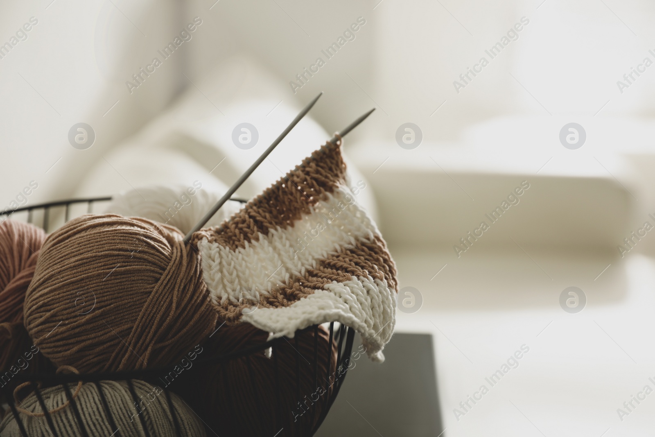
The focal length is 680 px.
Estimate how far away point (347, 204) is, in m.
0.359
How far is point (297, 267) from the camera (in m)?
0.354
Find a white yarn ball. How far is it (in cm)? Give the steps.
Pixel: (173, 206)
Edge pixels: (110, 203), (240, 208)
Size in the image = sqrt((240 - 110)**2 + (208 - 203)**2) = 130 px
True size ~ 8.0 cm
Depth = focal length * true size / size in the image = 680 * 8.0 / 130 = 41.8 cm
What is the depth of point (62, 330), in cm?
32.4
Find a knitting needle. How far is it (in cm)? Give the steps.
Pixel: (249, 170)
Edge pixels: (184, 241), (321, 91)
Size in the image = sqrt((321 - 184)**2 + (241 - 91)**2) = 203 px
True size ~ 10.4 cm
Depth = focal length * true size / size in the image = 680 * 10.4 / 203 = 34.8 cm
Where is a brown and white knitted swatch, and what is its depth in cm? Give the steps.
Pixel: (303, 258)
Edge pixels: (197, 232), (396, 288)
Size in the image = sqrt((396 - 197)**2 + (288 - 232)**2) = 207 px
True size ~ 10.7 cm
Depth = focal length * true size / size in the image = 680 * 10.7 / 207 = 35.1 cm
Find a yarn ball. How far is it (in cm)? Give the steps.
Pixel: (116, 295)
Edge pixels: (26, 294), (208, 297)
Size in the image = sqrt((208 - 26)**2 + (297 - 294)**2) = 182 px
True size ~ 8.8 cm
Depth = focal length * true size / size in the image = 680 * 8.8 / 182 = 32.9 cm
